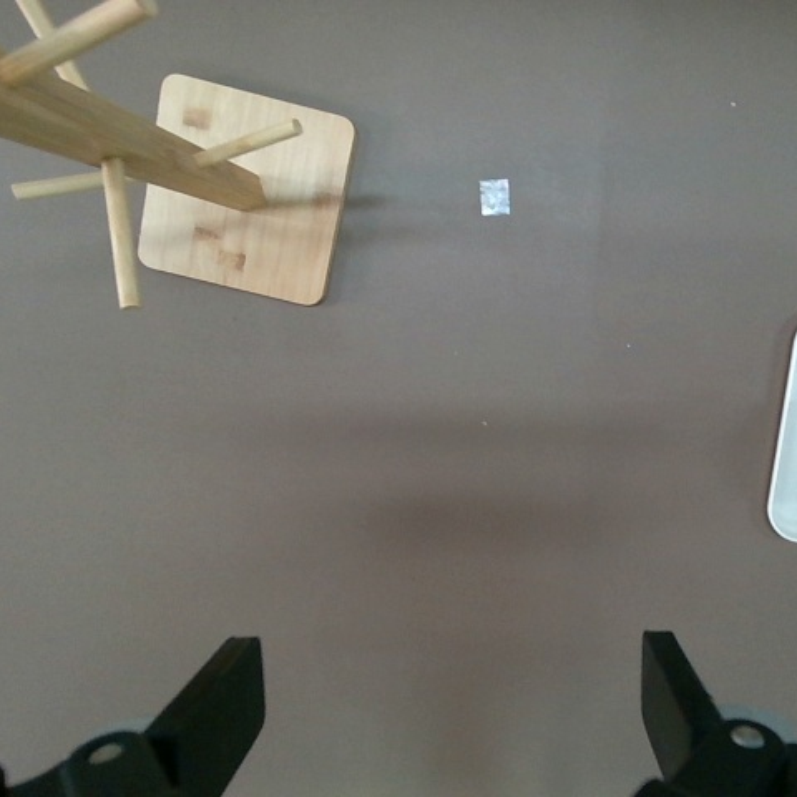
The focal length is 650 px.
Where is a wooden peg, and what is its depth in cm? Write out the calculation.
Location: (113, 170)
Endpoints: (112, 158), (131, 306)
Span in the image = √((131 − 112)² + (306 − 158)²) = 149 px
True span ≈ 8.0 cm
Depth = focal length × true span ÷ span in the image = 650 × 8.0 ÷ 149 = 34.9 cm
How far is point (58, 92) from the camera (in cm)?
27.2
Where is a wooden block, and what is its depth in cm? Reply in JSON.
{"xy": [271, 249], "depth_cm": 55.2}
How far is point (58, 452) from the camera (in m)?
0.59
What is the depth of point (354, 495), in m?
0.60
